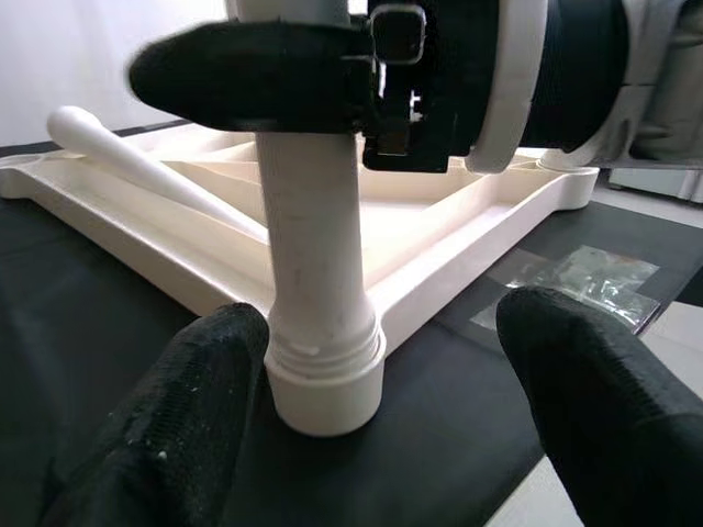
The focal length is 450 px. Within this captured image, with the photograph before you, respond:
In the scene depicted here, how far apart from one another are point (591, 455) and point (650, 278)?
341 millimetres

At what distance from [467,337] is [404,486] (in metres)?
0.111

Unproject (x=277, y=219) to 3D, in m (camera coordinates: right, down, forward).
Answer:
(-0.027, -0.014, 0.151)

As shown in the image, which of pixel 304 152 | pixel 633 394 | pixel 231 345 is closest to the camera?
pixel 633 394

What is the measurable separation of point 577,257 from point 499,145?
29.3 centimetres

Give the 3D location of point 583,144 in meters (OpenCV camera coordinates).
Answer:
(0.070, -0.036, 0.139)

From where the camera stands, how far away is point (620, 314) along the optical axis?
1.006 ft

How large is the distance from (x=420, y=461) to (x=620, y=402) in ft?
0.506

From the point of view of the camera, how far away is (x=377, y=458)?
201mm

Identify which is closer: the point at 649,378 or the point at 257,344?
the point at 649,378

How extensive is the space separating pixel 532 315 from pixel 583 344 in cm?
1.7

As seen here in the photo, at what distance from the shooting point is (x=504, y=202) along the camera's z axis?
458 mm

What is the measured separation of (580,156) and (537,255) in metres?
0.249

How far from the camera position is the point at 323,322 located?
174mm

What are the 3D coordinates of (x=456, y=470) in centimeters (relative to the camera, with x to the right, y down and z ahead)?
(4.3, 9.2, 19.7)

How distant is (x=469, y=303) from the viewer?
310 millimetres

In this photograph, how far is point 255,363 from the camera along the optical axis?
0.314 ft

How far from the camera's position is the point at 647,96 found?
124mm

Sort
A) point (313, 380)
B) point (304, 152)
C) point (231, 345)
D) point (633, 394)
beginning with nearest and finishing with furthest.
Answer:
point (633, 394), point (231, 345), point (304, 152), point (313, 380)

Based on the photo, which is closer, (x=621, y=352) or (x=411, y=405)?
(x=621, y=352)

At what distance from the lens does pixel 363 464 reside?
197 mm

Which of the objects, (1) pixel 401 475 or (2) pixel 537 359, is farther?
(1) pixel 401 475

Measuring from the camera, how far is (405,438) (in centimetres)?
21.1
